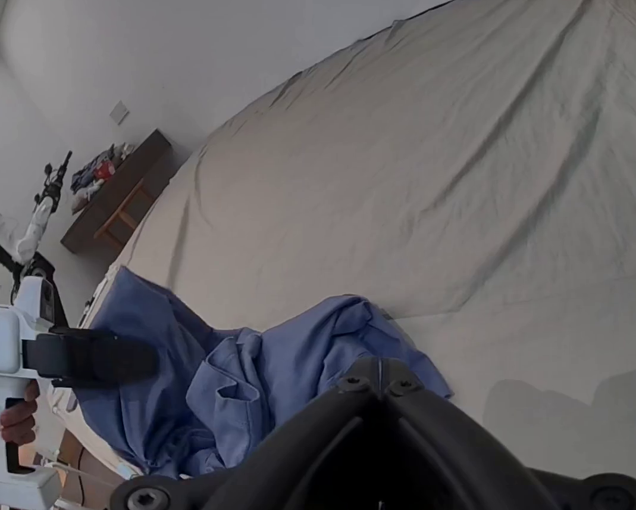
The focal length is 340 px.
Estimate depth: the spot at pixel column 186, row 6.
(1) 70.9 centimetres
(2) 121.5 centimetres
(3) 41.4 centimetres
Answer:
2
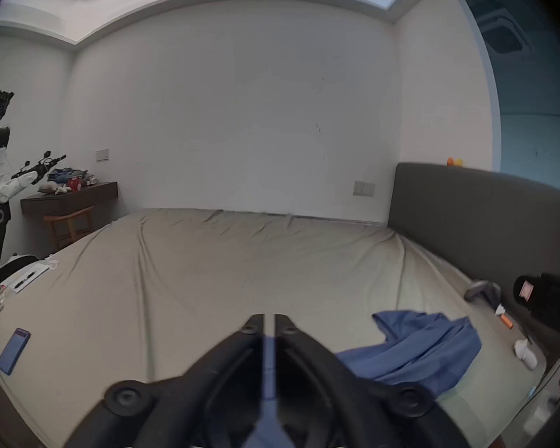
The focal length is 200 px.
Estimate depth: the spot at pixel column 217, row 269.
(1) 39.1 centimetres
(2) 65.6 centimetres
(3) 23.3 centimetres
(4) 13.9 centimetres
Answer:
2
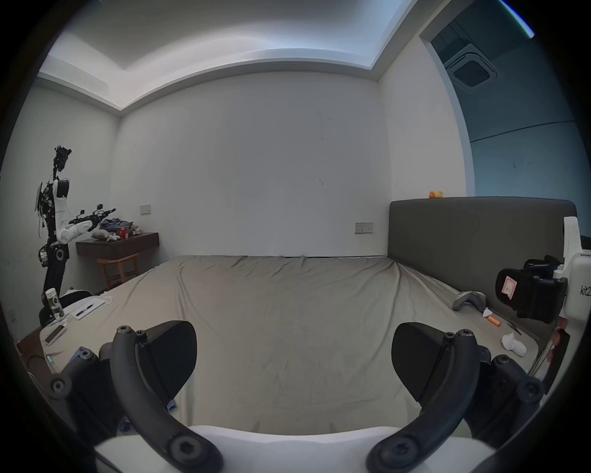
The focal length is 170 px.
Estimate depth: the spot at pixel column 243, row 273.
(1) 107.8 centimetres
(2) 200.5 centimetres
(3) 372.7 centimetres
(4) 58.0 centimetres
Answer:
1
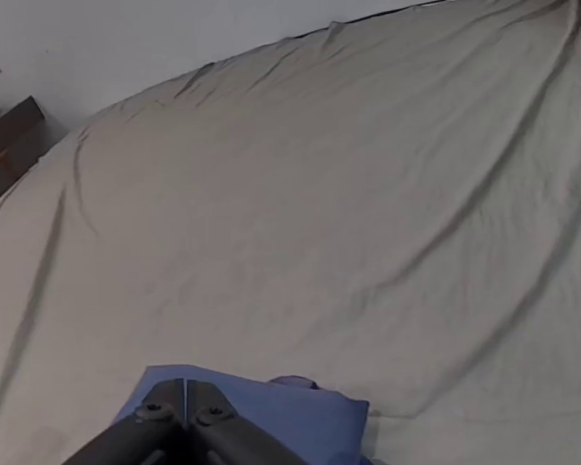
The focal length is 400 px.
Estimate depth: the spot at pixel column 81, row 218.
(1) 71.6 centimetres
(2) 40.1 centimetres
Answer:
1
